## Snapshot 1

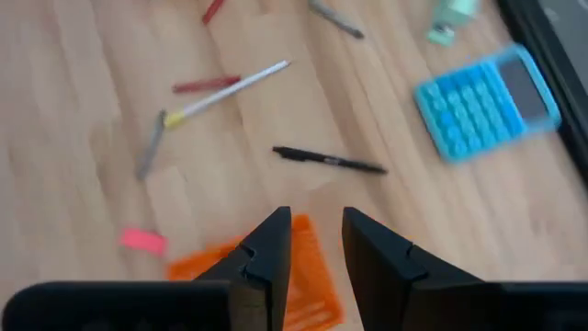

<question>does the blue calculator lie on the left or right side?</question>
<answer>right</answer>
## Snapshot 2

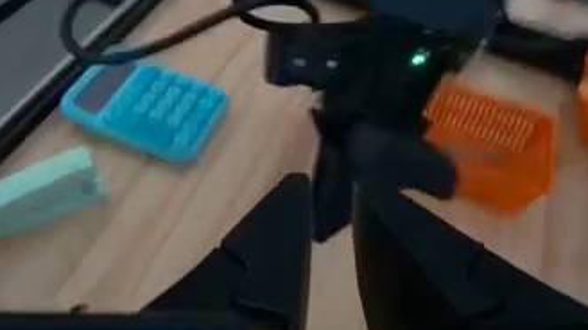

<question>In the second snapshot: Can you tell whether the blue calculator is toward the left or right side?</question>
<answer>left</answer>
